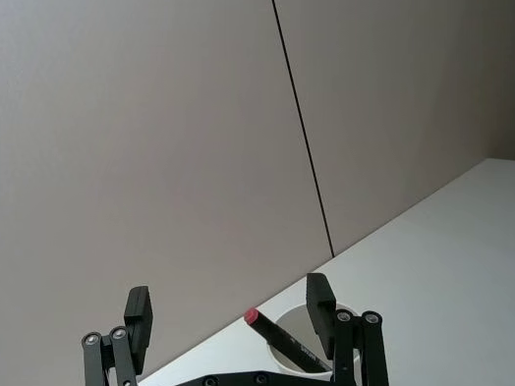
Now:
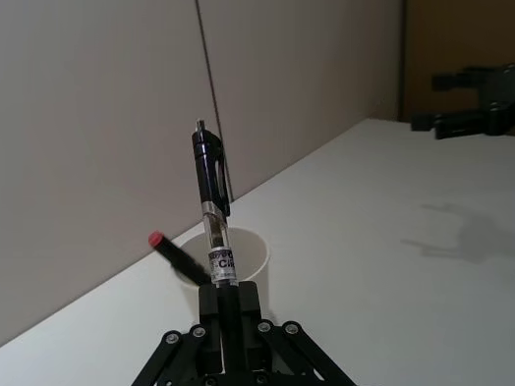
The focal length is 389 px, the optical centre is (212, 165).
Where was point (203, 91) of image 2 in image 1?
[298, 151]
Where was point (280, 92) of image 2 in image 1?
[380, 142]
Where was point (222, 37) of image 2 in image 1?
[315, 96]
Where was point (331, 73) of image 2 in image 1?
[439, 115]
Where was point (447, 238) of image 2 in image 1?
out of view
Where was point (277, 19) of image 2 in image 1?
[372, 69]
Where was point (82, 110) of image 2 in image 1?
[184, 180]
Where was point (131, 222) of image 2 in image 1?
[231, 282]
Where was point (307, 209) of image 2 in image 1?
[417, 270]
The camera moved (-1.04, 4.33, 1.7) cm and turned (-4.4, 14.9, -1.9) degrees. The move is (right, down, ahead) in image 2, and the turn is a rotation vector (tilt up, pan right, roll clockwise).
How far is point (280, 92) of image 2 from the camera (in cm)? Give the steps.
In image 1: (380, 142)
Lens distortion: small
Corrected for the turn = (380, 142) rotated by (4.4, -14.9, 1.9) degrees = (272, 118)
Shift in y = 118 − 92 = 26 px
Pixels from centre = 118 − 165 = -47 px
Depth = (focal length × move down − pixels from centre × move ahead) / shift = (389 × 4.33 − (-47) × 1.7) / 26 = (1684.37 − (-79.9)) / 26 = 1764.27 / 26 = 67.9 cm
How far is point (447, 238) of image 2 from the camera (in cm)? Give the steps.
In image 1: out of view, so can't triangulate
Depth ≈ 47.9 cm
